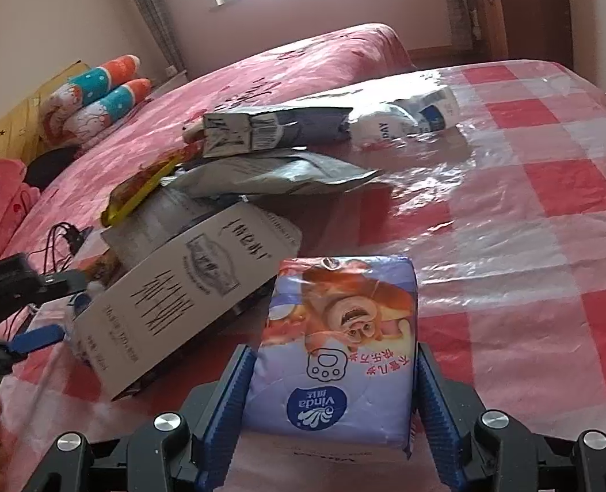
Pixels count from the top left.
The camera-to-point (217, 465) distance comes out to 7.3 cm.
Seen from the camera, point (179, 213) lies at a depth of 25.2 cm.
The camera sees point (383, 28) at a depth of 133.1 cm.
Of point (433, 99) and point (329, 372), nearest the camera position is point (329, 372).
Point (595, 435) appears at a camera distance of 5.3 cm.
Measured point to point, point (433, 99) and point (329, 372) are 23.7 cm apart.
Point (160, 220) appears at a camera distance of 25.3 cm.
